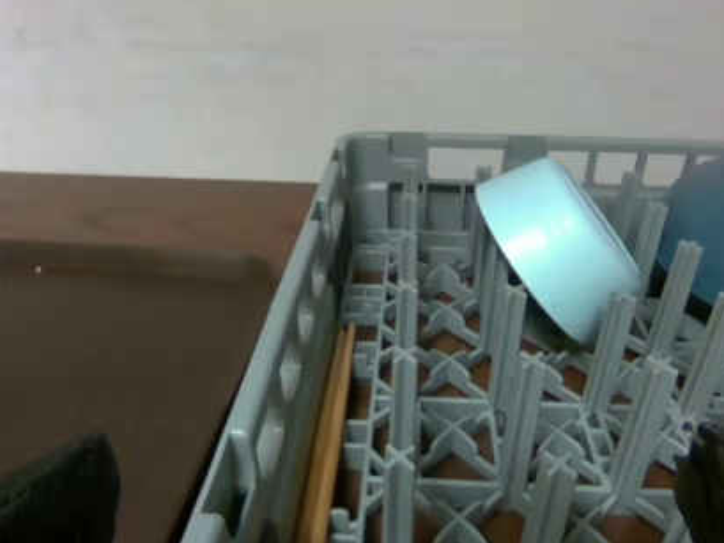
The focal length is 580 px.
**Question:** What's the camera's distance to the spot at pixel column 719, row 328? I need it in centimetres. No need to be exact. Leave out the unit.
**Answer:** 28

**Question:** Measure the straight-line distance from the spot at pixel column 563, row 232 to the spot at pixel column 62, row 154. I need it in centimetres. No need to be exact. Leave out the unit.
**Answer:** 56

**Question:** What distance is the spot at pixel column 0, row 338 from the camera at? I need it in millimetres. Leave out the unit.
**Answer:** 394

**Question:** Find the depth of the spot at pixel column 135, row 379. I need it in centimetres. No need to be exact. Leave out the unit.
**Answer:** 36

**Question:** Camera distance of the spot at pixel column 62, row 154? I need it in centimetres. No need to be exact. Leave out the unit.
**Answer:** 64

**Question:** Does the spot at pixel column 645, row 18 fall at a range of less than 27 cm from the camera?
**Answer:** Nope

